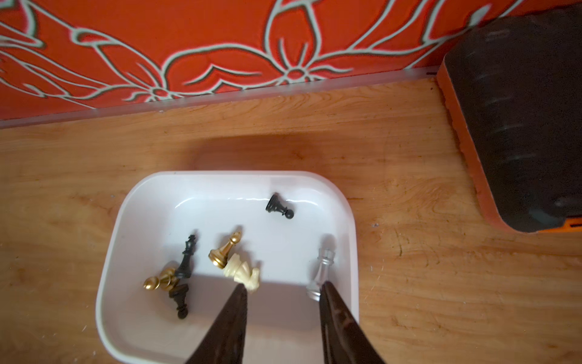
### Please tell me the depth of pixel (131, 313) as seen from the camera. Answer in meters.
I'd estimate 0.215 meters.

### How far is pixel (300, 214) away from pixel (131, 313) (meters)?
I get 0.206 meters.

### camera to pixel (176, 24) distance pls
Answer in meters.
The depth is 0.247 meters.

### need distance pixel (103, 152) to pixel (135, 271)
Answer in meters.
I'd say 0.223 meters.

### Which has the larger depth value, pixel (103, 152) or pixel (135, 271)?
I think pixel (103, 152).

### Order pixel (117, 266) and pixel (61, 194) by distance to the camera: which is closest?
Pixel (117, 266), by the look of it.

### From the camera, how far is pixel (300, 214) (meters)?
Around 0.246 meters.

